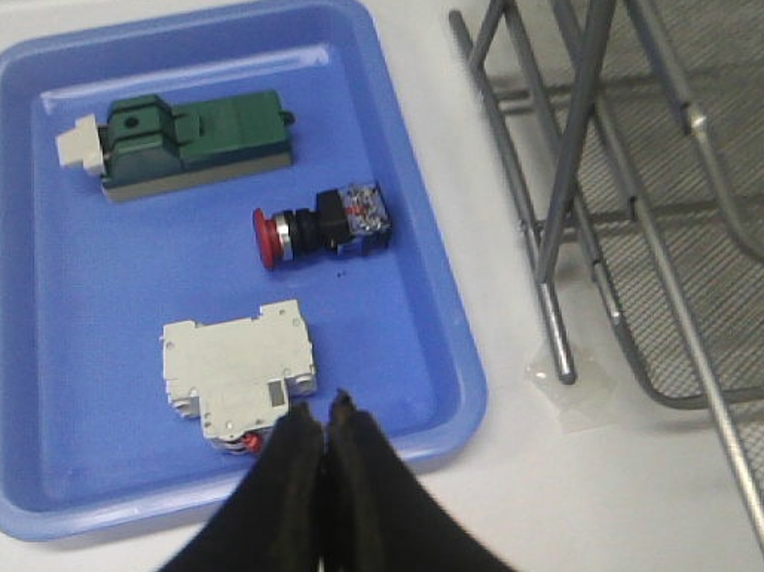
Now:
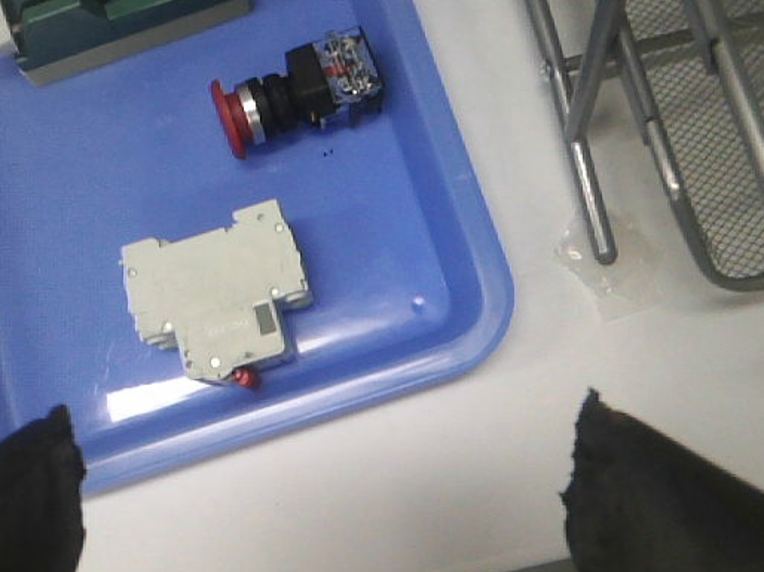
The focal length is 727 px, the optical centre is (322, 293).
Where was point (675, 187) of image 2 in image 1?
[616, 315]
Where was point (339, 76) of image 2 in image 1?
[356, 215]
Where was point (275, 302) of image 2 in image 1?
[286, 381]
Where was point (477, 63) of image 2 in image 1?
[468, 219]
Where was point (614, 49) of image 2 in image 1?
[571, 212]
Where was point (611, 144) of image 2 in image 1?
[574, 292]
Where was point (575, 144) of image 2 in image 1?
[544, 285]
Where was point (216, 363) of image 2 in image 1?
[230, 426]
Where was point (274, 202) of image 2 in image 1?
[294, 302]
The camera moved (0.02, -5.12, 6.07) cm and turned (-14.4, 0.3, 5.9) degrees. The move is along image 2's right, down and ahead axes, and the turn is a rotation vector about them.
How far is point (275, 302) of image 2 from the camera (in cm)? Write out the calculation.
Match in image 1: (286, 381)
Lens distortion: small
With the camera's turn undone = (286, 381) rotated by (14.4, -0.3, -5.9) degrees = (282, 201)
Disparity in y = 201 - 302 = -101 px
Pixels from centre = 201 - 293 = -92 px
Depth = (focal length × move down - pixels from centre × move ahead) / disparity = (727 × (-5.12) - (-92) × 6.07) / (-101) = (-3722.24 - (-558.44)) / (-101) = -3163.8 / (-101) = 31.3 cm
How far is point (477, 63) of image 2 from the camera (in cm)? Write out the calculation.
Match in image 1: (468, 219)
Lens distortion: small
With the camera's turn undone = (468, 219) rotated by (14.4, -0.3, -5.9) degrees = (454, 10)
Disparity in y = 10 - 63 = -53 px
Pixels from centre = 10 - 293 = -283 px
Depth = (focal length × move down - pixels from centre × move ahead) / disparity = (727 × (-5.12) - (-283) × 6.07) / (-53) = (-3722.24 - (-1717.81)) / (-53) = -2004.43 / (-53) = 37.8 cm
